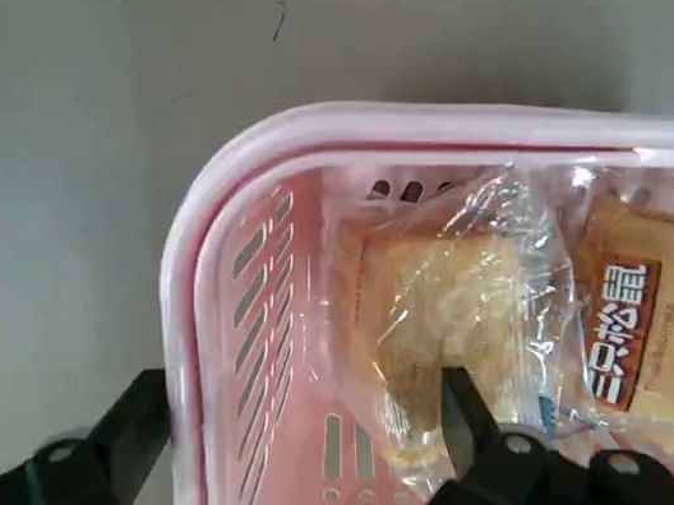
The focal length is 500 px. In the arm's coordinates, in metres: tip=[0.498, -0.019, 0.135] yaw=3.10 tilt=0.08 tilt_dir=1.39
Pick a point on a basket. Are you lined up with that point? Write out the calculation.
Basket: at (264, 431)
Spot straight below the gripper: (323, 256)
Error right in the picture ≈ -0.025 m
Error up in the picture ≈ -0.057 m
Picture right, in the arm's axes = (cos(yaw), sin(yaw)) = (cos(3.10), sin(3.10)) = (-0.999, 0.042)
Picture up, in the arm's axes = (-sin(yaw), cos(yaw)) = (-0.042, -0.999)
Move = error right × picture right + error up × picture up = -0.025 × (-0.999, 0.042) + (-0.057) × (-0.042, -0.999) = (0.027, 0.056) m
New position = tip + move = (0.498, -0.019) + (0.027, 0.056) = (0.525, 0.037) m
Length of the move = √(0.027² + 0.056²) = 0.062 m
Lined up (within 0.02 m)? 0.062 ≥ 0.02, so no
